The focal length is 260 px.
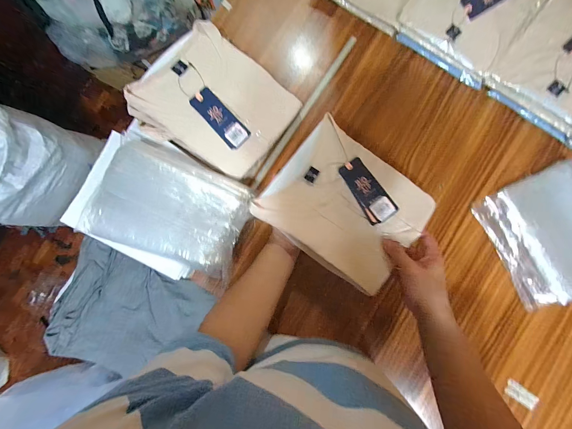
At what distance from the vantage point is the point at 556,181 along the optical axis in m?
0.505

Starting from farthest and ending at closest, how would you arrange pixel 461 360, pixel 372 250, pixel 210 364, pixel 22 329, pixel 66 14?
pixel 22 329 → pixel 66 14 → pixel 372 250 → pixel 461 360 → pixel 210 364

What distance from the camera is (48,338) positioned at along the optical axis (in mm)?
714

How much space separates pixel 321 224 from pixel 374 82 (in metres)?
0.342

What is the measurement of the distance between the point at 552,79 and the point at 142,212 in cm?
79.1

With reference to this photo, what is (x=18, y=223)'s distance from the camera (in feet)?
3.405

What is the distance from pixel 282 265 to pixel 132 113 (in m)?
0.394

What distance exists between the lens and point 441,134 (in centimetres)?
54.6

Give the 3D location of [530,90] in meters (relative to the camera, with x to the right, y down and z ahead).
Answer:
(0.470, -0.237, 0.498)

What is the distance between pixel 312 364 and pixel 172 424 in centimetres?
19.9

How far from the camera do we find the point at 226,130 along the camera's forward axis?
492mm

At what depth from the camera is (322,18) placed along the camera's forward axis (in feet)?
1.869

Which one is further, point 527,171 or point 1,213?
point 1,213

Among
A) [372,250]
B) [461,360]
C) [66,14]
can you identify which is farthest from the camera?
[66,14]

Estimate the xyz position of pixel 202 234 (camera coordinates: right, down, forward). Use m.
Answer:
(-0.142, 0.034, 0.443)

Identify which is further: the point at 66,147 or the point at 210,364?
the point at 66,147

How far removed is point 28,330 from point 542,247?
1977 millimetres

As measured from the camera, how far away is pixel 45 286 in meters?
1.307

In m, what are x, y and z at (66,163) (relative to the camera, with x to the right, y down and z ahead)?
(-0.890, -0.209, 1.053)

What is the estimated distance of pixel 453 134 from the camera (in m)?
0.547

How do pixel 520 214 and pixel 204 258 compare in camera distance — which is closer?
pixel 204 258

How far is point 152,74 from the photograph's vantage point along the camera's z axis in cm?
47.1

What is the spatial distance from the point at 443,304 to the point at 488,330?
235mm
